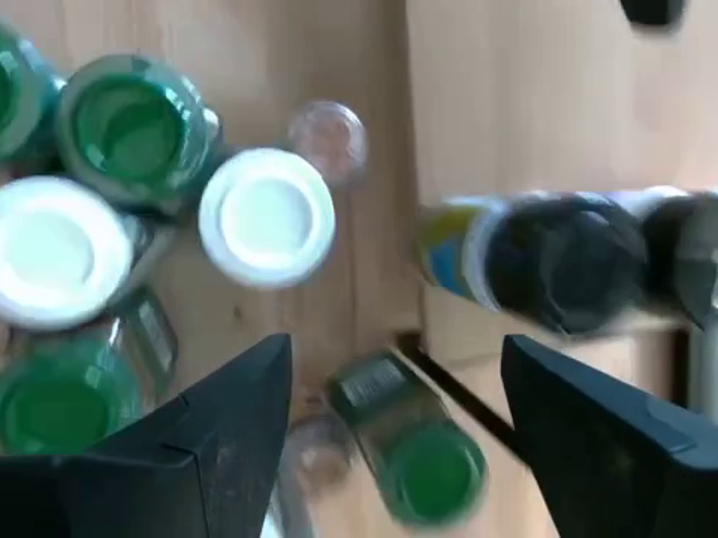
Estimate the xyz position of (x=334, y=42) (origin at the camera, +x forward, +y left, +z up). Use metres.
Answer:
(0.263, 0.014, 0.124)

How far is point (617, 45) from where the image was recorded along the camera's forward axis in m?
0.257

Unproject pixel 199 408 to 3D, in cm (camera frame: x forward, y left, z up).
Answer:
(6.9, 2.3, -2.0)

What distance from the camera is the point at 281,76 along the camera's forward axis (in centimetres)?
25.9

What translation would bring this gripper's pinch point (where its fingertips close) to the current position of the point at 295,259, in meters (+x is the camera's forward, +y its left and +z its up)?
(0.057, 0.031, 0.022)

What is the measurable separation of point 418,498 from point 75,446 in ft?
0.410

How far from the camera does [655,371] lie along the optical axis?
0.344 m

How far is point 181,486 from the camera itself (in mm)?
53

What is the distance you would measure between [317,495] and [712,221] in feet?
0.647

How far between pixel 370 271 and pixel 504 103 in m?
0.115

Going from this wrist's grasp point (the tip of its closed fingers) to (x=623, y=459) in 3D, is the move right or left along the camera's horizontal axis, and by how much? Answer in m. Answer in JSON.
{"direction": "right", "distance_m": 0.027}

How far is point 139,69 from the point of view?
14.9 cm

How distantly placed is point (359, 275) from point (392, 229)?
0.033 metres

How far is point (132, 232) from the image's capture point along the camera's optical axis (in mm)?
157

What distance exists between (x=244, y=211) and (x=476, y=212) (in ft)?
0.281

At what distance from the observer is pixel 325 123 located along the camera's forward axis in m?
0.212

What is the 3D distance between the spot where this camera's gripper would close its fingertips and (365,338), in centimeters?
18.1

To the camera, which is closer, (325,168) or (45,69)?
(45,69)

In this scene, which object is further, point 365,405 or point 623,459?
point 365,405

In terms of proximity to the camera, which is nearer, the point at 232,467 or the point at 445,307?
the point at 232,467

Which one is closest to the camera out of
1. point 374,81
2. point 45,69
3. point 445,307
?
point 45,69

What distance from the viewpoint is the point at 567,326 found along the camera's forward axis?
147mm

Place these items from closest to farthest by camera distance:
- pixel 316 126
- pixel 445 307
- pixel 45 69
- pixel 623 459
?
pixel 623 459, pixel 45 69, pixel 316 126, pixel 445 307

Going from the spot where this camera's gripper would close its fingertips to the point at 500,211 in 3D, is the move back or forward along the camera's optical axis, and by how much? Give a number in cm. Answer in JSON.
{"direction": "forward", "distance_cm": 5.8}

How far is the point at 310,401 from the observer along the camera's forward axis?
0.283 m

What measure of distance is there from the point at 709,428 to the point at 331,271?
0.735 feet

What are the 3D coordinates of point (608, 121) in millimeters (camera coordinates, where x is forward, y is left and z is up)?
(260, -134, 79)
